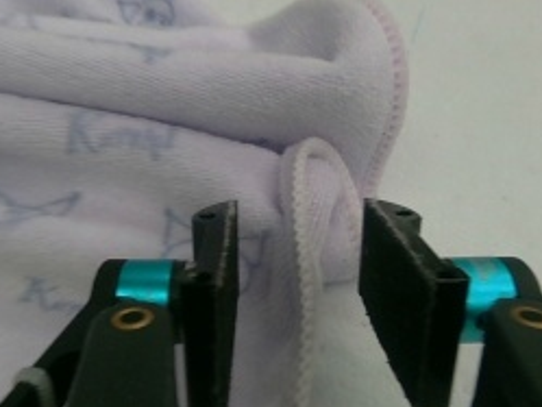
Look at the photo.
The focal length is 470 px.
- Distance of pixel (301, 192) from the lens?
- Roughly 4.8 inches.
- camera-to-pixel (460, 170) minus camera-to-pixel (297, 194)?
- 1.6 inches.
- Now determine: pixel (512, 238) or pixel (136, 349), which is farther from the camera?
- Pixel (512, 238) lies farther out.
